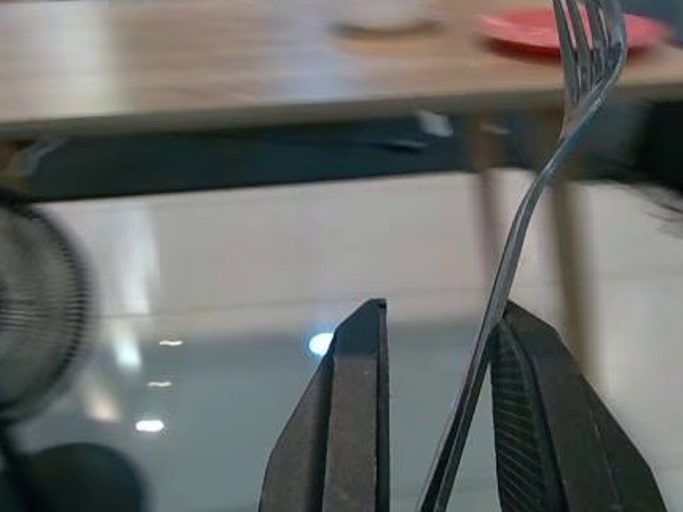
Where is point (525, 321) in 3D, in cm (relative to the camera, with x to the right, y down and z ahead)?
(2.9, 1.0, 9.9)

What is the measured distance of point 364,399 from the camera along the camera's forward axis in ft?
0.262

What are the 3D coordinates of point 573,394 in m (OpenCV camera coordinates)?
(0.029, 0.017, 0.080)

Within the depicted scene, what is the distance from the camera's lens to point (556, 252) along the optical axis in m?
0.771

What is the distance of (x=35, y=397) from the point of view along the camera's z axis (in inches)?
29.95

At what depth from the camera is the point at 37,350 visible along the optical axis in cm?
76.1

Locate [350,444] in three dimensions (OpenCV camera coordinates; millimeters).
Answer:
(1, 21, 74)

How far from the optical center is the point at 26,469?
36.09 inches

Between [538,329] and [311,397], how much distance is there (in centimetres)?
3.6

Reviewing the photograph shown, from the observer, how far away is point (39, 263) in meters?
0.753

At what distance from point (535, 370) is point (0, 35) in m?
0.931

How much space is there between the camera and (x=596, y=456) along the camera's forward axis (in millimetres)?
73

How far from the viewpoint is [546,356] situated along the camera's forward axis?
0.289 ft

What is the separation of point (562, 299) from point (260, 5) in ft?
1.932

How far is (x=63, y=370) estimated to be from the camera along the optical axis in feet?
2.511
